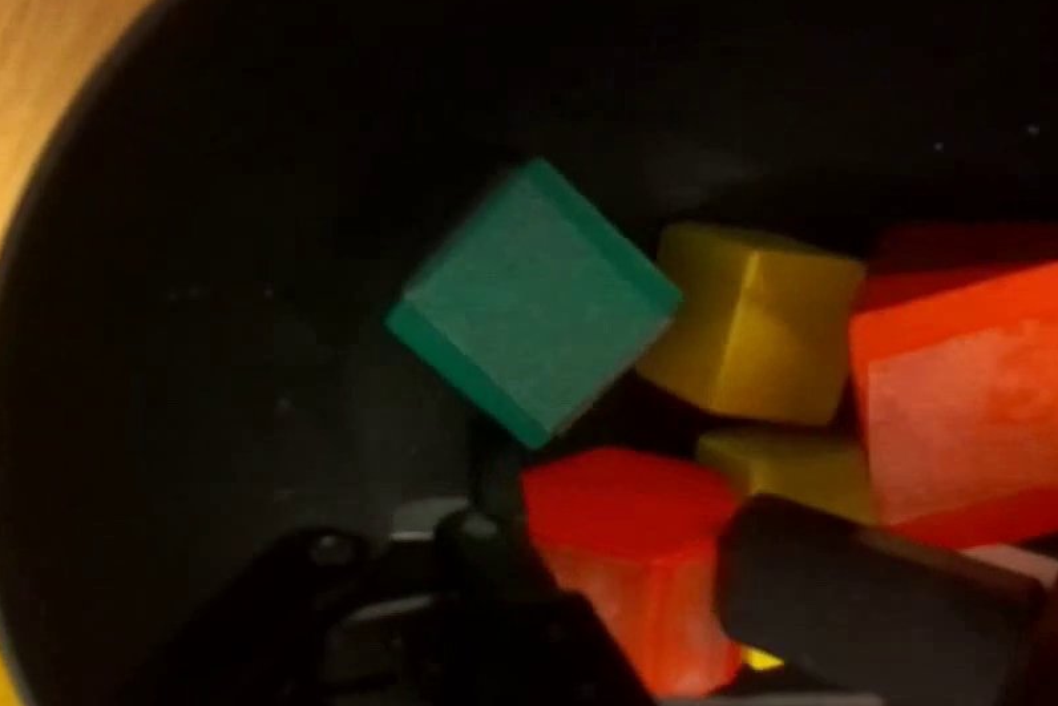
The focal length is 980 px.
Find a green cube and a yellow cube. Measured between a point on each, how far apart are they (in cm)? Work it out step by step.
Green cube: pixel (534, 309), depth ~ 15.0 cm
Yellow cube: pixel (747, 355), depth ~ 15.4 cm
Offset across the image ~ 3.5 cm
Depth offset = 15.4 - 15.0 = 0.4 cm
Distance = sqrt(offset across the image**2 + depth offset**2) = sqrt(3.5**2 + 0.4**2) = 3.5 cm
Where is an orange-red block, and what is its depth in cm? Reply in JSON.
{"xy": [1025, 349], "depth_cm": 13.2}
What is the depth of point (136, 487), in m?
0.149
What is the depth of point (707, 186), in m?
0.161
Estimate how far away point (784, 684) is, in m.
0.157
